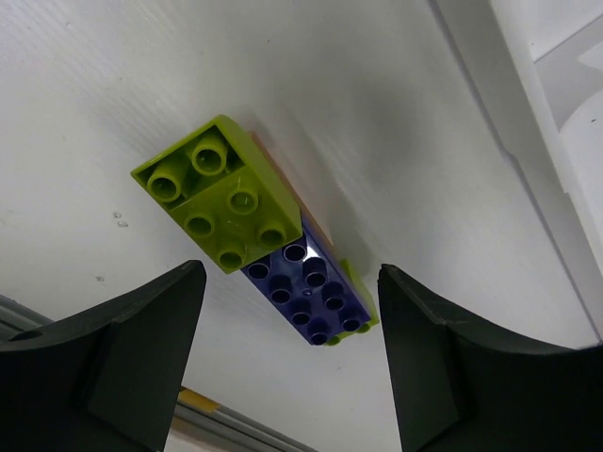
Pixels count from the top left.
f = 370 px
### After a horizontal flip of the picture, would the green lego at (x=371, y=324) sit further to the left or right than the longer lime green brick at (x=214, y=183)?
Left

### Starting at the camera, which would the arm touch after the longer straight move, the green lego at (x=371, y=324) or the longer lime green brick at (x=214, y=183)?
The green lego

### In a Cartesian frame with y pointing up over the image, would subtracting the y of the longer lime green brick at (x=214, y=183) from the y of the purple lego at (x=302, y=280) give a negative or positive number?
Negative

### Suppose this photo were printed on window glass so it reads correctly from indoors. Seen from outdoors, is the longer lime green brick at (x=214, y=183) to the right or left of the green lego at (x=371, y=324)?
Right

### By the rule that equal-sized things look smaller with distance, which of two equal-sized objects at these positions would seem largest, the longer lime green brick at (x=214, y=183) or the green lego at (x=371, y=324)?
The longer lime green brick

